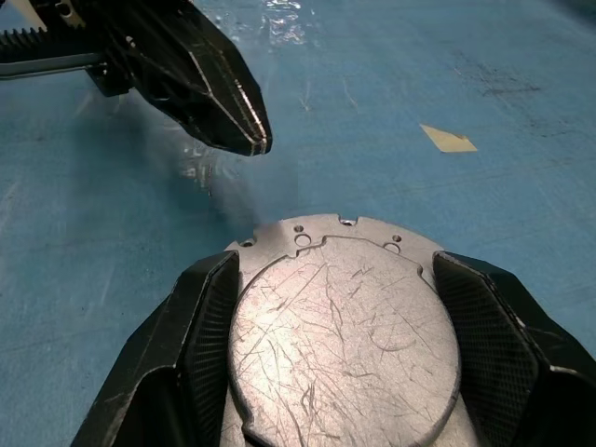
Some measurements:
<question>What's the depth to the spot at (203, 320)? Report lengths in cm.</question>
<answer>6.9 centimetres</answer>
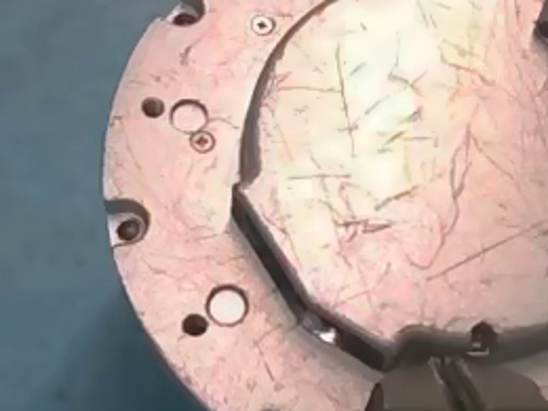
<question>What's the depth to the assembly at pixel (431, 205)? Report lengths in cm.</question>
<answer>11.2 centimetres</answer>
